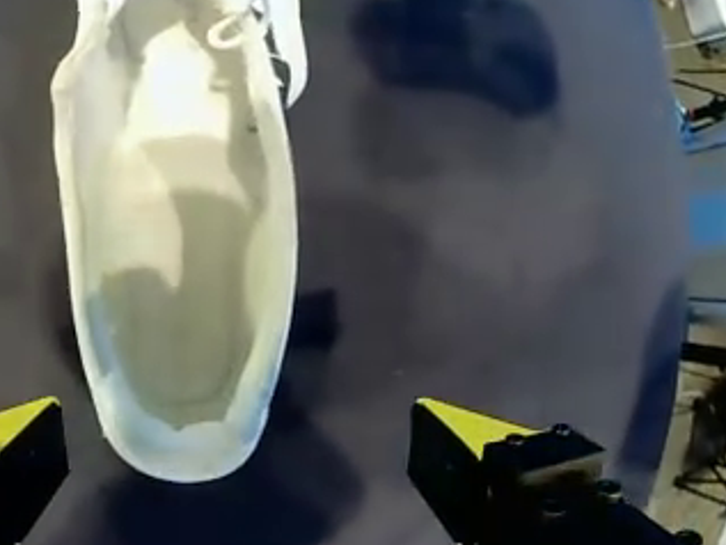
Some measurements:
(1) Please give distance of the point at column 470, row 28 from the white low-top shoe seen at column 177, row 214. Use mm.
Solution: 217mm
(2) Is the gap between the camera and the white low-top shoe seen at column 177, row 214 smaller than 100mm?
Solution: no
(3) What distance is the point at column 342, row 401 from the camera at in mm?
Solution: 256mm
(4) How much distance separates the camera from the point at column 346, row 184 in mm?
Solution: 252mm
(5) Determine whether the point at column 330, row 147 or the point at column 468, row 454 is closer to the camera.
Solution: the point at column 468, row 454
(6) What distance is the point at column 578, row 161 from the camera at in mm?
Solution: 313mm
